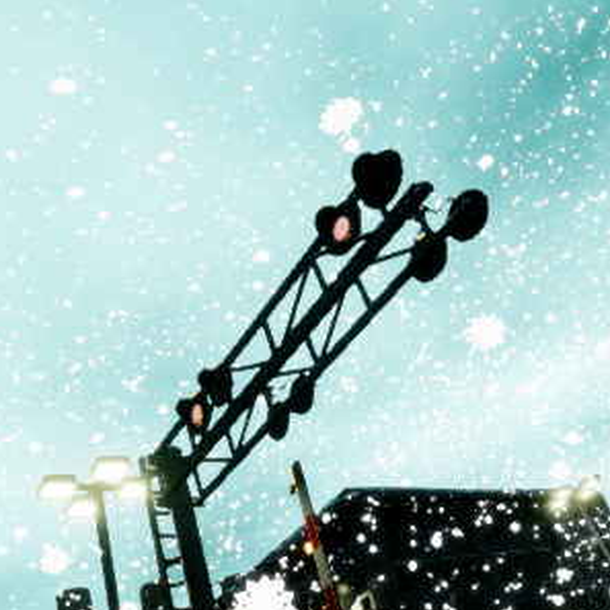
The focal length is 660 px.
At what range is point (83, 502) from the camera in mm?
15010

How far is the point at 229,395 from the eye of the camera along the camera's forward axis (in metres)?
9.94

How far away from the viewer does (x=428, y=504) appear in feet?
108

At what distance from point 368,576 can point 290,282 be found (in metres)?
24.4

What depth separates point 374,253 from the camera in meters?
8.47

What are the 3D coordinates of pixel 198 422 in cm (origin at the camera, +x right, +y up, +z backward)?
(-174, -196, -1053)

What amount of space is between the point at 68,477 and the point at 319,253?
338 inches

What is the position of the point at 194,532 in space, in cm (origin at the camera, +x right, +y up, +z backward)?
(-204, -424, -1166)

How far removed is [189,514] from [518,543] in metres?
31.6

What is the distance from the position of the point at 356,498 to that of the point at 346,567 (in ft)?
13.6

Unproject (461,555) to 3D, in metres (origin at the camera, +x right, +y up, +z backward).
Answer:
(8.48, -13.75, -34.07)

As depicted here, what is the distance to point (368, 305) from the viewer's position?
9.54 metres

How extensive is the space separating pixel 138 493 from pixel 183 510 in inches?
158

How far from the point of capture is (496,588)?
33346mm

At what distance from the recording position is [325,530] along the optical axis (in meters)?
31.3

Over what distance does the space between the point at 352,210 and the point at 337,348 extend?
235cm

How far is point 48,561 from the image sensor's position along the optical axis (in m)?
2.53

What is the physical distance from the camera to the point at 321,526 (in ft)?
103
